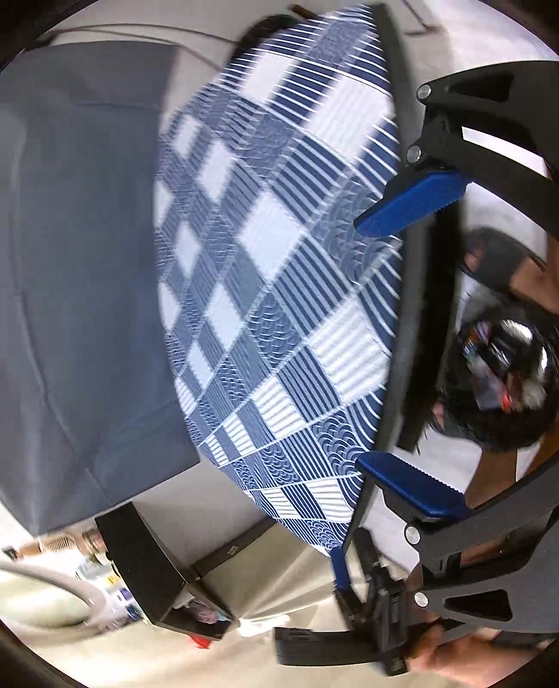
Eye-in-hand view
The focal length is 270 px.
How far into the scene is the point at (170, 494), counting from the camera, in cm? 65.0
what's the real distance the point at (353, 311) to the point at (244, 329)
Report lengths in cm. 16.4
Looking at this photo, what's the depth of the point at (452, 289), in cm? 43.5
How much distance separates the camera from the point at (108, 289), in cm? 41.5
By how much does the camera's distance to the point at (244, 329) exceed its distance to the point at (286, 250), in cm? 8.8
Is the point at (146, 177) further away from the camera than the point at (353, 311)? yes
